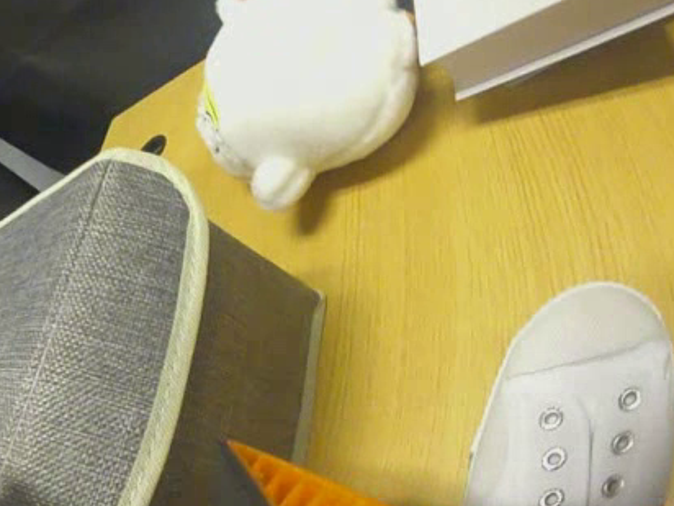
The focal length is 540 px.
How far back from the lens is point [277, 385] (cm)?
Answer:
27.1 centimetres.
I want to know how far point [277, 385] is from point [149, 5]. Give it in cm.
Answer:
64.6 centimetres.
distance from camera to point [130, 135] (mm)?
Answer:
728 millimetres.
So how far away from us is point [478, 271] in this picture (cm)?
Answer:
29.4 centimetres.
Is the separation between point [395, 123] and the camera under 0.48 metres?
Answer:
Yes.
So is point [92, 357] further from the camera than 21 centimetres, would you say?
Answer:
No.
